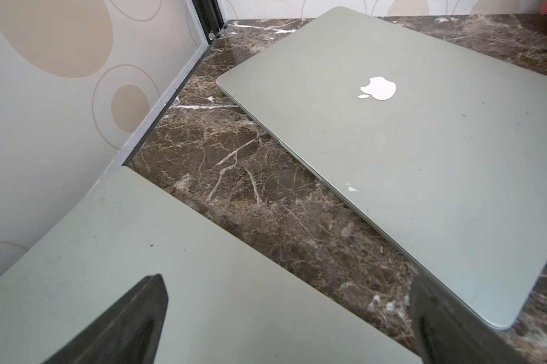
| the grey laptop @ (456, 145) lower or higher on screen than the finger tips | higher |
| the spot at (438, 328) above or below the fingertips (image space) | below |
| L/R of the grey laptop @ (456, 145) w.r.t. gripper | right |
